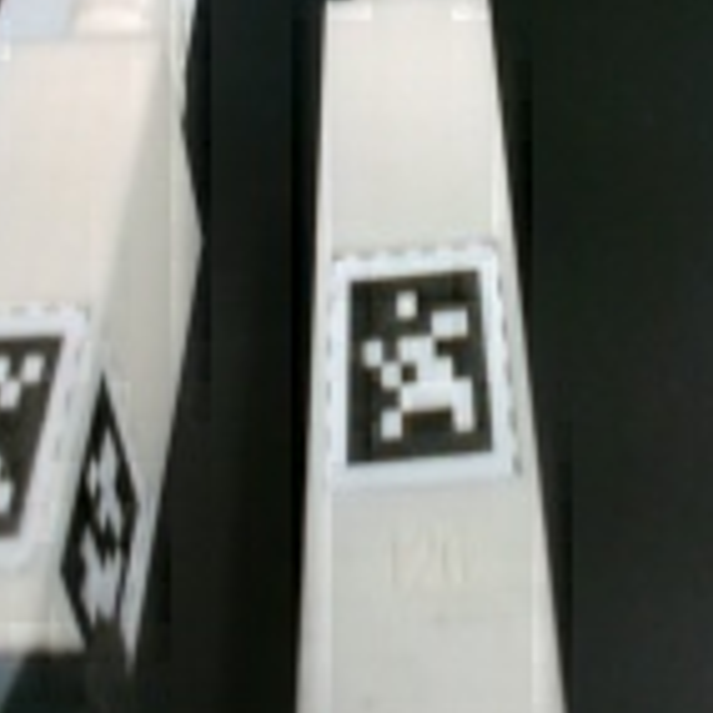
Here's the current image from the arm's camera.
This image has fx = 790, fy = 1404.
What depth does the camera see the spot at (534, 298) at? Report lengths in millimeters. In camera coordinates, the spot at (534, 298) has a depth of 154 mm.
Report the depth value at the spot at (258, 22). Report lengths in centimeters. From where the picture was taken, the spot at (258, 22) is about 19.6 cm away.
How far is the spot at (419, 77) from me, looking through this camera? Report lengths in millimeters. Looking through the camera, the spot at (419, 77) is about 138 mm away.
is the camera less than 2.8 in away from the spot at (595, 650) nope
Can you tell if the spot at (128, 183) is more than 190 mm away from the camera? nope
